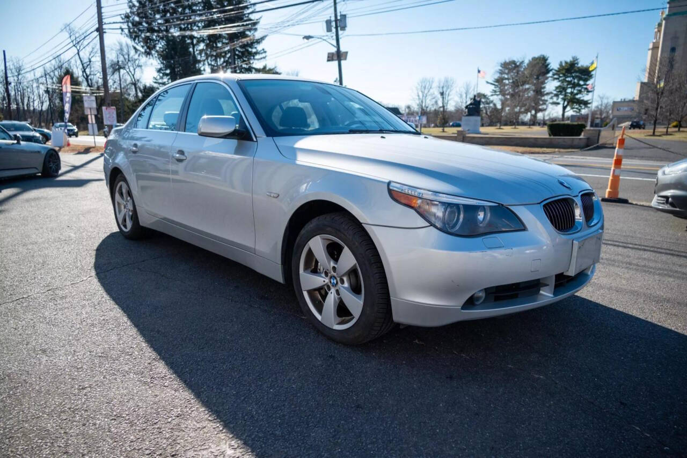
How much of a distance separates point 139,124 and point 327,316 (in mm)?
3312

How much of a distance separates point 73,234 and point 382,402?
15.7 feet

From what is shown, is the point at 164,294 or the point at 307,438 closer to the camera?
the point at 307,438

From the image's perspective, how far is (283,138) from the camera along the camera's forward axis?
3059mm

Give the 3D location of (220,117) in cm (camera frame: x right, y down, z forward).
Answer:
(-84, -76, 304)

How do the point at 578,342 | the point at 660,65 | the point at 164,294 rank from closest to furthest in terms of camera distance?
the point at 578,342, the point at 164,294, the point at 660,65

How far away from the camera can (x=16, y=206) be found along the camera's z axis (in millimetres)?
7184

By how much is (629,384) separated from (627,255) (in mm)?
2745

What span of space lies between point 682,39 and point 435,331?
96858 mm

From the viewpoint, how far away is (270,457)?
1.80 m

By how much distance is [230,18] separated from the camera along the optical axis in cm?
4391

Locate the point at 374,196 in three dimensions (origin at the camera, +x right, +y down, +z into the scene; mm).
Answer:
(166, -175, 2355)

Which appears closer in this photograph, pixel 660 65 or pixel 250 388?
pixel 250 388

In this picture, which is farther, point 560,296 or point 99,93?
point 99,93

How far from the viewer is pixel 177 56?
45469 millimetres

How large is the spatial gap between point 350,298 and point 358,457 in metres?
0.91

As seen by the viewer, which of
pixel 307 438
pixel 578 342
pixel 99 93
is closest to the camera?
pixel 307 438

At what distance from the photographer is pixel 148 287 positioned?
3.62 meters

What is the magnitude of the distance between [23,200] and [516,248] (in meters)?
8.51

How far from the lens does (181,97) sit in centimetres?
408

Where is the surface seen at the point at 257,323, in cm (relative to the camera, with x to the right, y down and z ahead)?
(-58, 64, 298)

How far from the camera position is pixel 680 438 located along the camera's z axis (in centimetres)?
189

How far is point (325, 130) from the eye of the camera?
3303 mm
